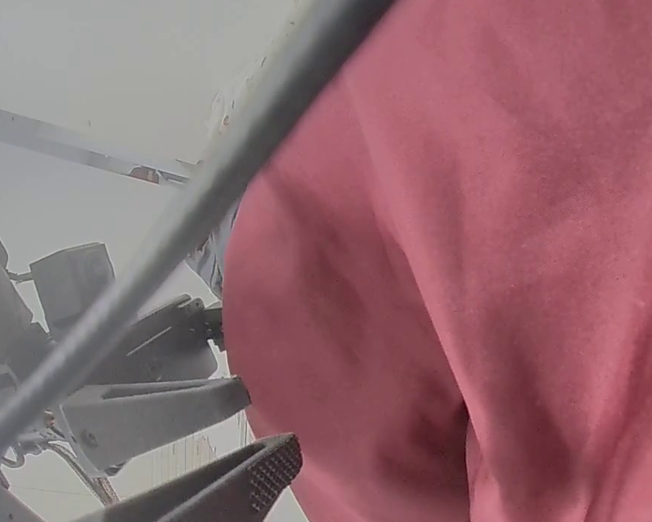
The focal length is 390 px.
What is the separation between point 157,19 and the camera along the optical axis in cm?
135.6

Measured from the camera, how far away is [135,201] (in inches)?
143.77

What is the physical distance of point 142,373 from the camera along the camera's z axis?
0.19 m

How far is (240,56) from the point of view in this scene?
1.51 metres

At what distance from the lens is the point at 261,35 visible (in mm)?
1364

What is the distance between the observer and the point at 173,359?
0.689 ft

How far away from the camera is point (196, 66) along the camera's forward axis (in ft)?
5.30
